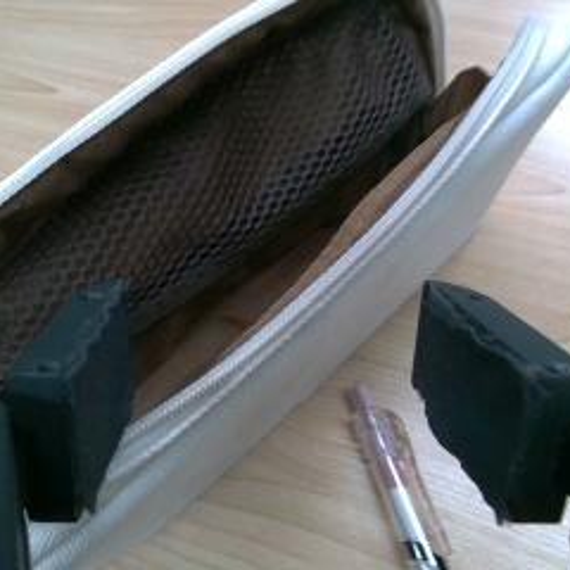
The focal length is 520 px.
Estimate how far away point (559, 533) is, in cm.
16.0
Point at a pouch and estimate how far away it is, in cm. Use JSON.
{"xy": [271, 184], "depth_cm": 16.0}
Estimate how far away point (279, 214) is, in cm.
16.5
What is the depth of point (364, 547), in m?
0.17
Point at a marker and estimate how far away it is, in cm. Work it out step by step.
Pixel: (378, 423)
Endpoints: (378, 485), (416, 471)
Apparent size = √((416 - 378)² + (485 - 471)²) = 40 px
Physical size ≈ 1.4 cm
Depth = focal length · physical size / apparent size = 520 · 1.4 / 40 = 18.2 cm
